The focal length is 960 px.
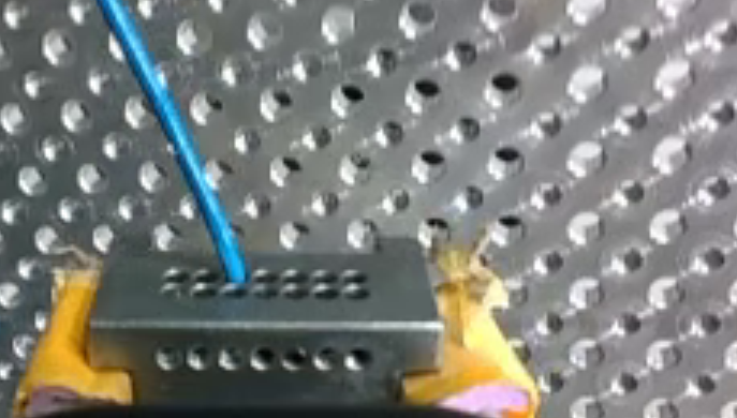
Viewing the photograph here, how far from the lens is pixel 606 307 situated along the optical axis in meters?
0.27

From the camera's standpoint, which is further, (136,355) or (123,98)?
(123,98)

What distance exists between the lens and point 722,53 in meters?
0.24

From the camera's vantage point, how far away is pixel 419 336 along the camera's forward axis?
0.387 ft

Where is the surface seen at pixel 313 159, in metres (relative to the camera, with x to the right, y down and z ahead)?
(-0.015, -0.014, 0.266)

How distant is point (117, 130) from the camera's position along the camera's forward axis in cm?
27.1

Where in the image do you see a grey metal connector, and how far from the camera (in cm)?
(262, 290), 12.2 cm

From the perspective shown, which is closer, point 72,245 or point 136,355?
point 136,355

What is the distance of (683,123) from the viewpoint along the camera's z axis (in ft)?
0.81

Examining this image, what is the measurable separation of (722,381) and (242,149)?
14.8 centimetres

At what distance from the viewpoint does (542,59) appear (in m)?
0.25

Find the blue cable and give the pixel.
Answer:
[130, 46]

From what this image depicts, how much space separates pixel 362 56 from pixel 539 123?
48 millimetres

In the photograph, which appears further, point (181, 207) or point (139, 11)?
point (181, 207)

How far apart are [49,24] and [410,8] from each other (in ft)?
0.32

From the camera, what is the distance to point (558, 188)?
0.26 meters

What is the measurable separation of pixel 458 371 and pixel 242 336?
0.090 feet

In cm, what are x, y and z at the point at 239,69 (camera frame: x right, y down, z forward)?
(-3.5, -3.8, 26.0)

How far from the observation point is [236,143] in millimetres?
268
